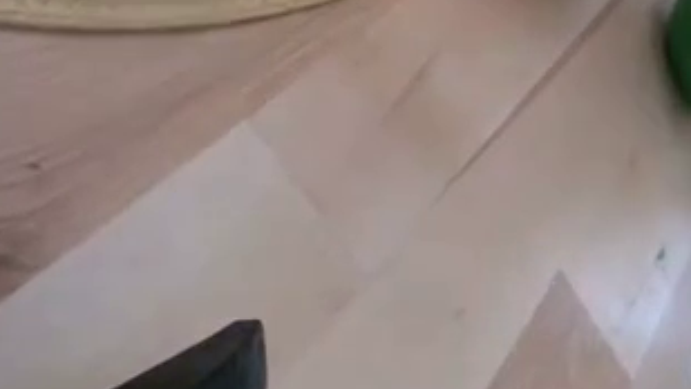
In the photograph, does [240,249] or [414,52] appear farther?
[414,52]

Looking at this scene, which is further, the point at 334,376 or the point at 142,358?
the point at 334,376

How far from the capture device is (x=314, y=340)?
0.15 metres

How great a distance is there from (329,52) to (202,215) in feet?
0.17

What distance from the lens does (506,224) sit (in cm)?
19.2

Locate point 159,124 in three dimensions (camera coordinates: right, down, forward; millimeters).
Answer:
(-34, -13, 138)

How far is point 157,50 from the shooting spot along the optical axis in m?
0.14

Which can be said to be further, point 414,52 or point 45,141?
point 414,52

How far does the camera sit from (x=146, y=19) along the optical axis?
140 mm

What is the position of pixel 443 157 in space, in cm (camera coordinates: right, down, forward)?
(2.5, -0.9, 18.3)

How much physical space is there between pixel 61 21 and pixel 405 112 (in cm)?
8.0

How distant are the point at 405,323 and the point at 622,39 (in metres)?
0.15

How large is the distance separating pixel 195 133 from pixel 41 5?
33 millimetres

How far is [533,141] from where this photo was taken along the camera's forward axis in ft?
0.68

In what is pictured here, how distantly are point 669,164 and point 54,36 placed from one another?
0.21m

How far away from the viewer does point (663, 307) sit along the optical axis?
0.23m

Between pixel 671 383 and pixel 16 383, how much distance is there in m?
0.20

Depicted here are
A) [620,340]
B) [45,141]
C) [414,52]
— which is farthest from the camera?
[620,340]

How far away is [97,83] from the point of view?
13.2 cm

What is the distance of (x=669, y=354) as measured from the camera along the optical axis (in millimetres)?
229

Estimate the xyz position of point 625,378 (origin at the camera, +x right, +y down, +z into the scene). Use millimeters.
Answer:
(85, 56, 211)

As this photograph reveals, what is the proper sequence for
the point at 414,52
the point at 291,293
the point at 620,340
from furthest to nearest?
1. the point at 620,340
2. the point at 414,52
3. the point at 291,293

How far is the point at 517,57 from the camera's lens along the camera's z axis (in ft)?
0.70
